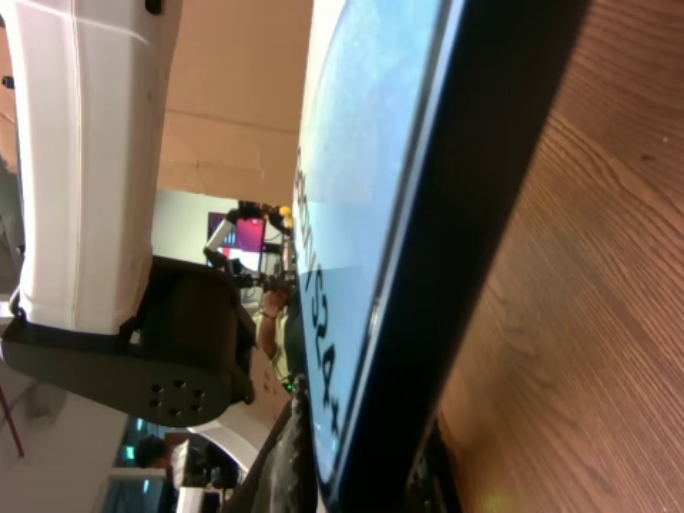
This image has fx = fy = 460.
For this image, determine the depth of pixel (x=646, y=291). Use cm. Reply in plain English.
The camera is 28.9cm from pixel (x=646, y=291).
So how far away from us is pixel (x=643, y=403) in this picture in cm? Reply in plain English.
28.1cm or so.
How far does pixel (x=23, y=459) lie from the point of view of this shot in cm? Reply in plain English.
363.5cm from the camera.
